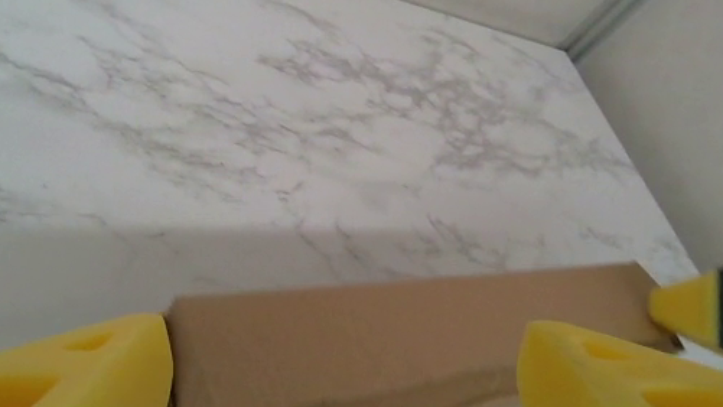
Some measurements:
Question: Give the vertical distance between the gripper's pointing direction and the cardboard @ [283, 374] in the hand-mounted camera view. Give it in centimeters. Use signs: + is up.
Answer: -6.7

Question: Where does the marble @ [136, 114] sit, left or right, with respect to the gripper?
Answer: left

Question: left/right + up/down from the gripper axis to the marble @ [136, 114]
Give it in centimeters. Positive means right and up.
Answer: -16.1, -10.0

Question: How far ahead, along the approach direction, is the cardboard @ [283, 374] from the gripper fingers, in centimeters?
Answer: 5.1

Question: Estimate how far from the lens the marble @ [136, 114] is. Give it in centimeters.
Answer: 42.5

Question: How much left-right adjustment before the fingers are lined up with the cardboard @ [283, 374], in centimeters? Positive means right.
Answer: -2.0

